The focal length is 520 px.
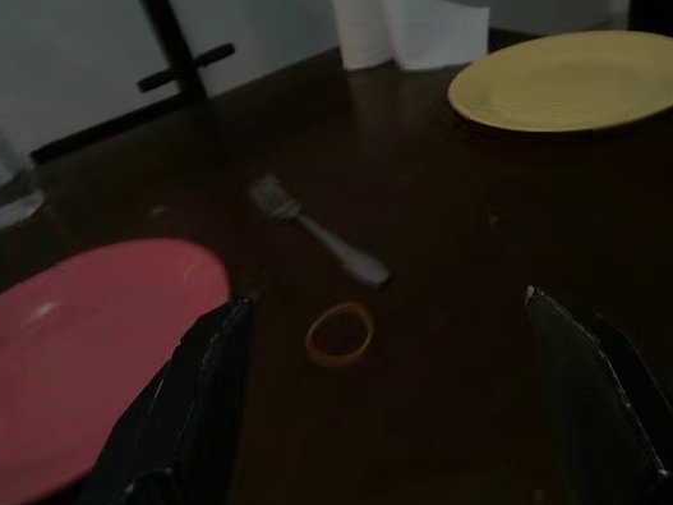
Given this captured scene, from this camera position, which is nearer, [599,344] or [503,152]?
[599,344]

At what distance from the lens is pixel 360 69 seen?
671mm

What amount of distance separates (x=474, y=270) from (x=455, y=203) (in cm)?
7.6

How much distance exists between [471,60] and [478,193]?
29.1 centimetres

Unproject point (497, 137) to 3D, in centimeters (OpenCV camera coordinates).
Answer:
(13.3, -9.6, 42.7)

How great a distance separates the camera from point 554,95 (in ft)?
1.527

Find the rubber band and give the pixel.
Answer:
(341, 333)

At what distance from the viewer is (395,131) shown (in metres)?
0.492

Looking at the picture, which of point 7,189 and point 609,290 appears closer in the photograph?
point 609,290

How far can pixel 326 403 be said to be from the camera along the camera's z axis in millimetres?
259

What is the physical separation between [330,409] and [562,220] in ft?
0.611

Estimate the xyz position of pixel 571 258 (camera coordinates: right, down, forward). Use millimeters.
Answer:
(134, 4, 294)

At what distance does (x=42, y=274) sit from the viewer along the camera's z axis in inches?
15.78

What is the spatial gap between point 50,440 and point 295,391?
13.4 centimetres

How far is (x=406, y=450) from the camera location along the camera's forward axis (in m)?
0.227

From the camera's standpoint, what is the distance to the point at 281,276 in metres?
0.352

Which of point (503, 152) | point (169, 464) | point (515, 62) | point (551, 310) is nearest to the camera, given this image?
point (169, 464)

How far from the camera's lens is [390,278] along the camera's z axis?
32.0 centimetres
